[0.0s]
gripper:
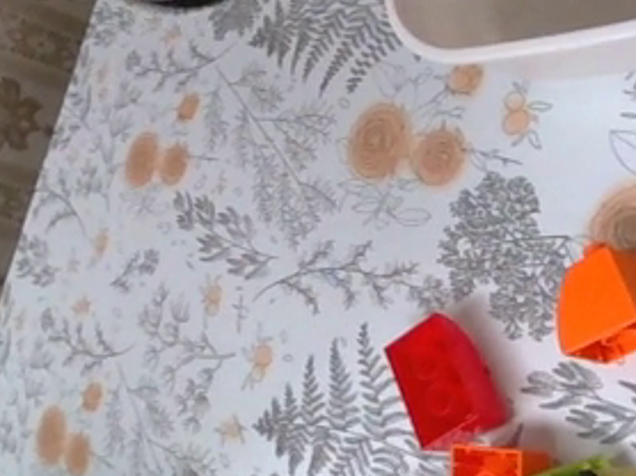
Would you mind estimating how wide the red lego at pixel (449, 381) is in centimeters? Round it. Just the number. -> 4
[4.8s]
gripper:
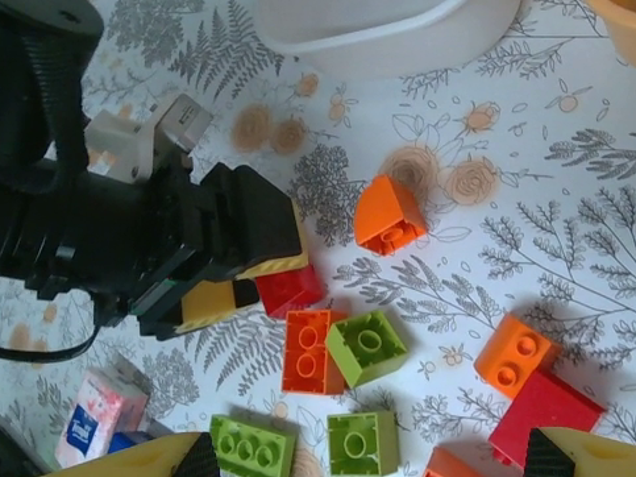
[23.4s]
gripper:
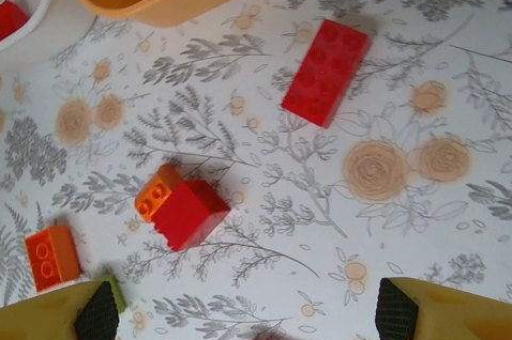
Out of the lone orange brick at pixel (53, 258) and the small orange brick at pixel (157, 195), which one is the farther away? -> lone orange brick
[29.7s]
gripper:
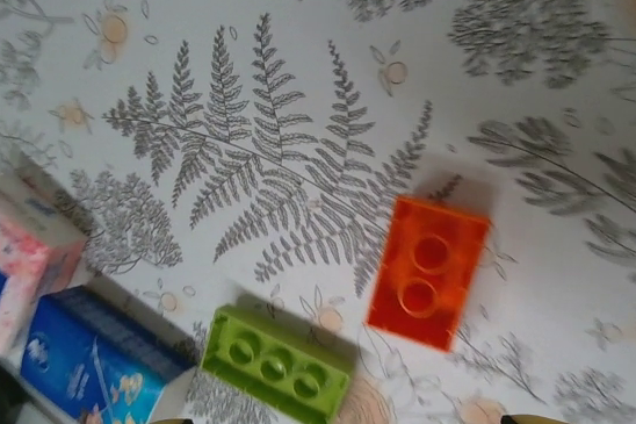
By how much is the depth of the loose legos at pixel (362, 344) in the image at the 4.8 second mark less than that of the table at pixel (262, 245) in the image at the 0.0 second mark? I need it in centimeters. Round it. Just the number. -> 23
